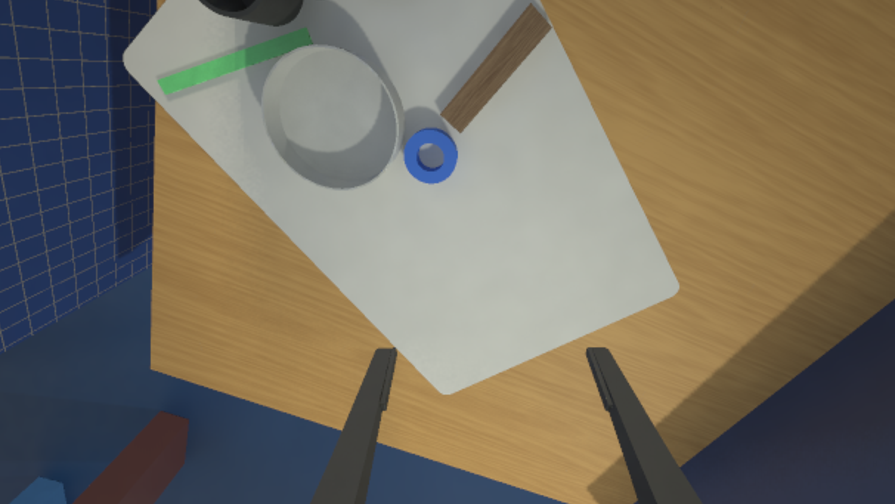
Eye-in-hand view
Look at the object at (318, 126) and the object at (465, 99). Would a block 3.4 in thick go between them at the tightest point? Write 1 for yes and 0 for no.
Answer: 0
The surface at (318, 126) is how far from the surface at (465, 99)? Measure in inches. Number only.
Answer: 6.7
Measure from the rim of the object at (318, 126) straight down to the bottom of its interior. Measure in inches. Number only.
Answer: 1.2
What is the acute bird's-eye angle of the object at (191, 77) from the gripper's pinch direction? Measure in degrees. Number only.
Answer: 14
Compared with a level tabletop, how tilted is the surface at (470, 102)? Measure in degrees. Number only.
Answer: 0
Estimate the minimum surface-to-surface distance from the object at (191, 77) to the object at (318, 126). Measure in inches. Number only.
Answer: 0.3
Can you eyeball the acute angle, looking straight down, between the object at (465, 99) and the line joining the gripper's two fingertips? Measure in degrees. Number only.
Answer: 47
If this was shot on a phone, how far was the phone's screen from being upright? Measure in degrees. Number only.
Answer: 62
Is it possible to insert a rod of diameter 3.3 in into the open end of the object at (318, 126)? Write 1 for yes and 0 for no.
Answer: 1
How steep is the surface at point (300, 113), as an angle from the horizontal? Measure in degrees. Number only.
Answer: 0
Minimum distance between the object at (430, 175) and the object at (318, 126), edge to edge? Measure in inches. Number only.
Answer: 0.2
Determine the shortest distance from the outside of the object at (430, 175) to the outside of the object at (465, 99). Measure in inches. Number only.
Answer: 0.4
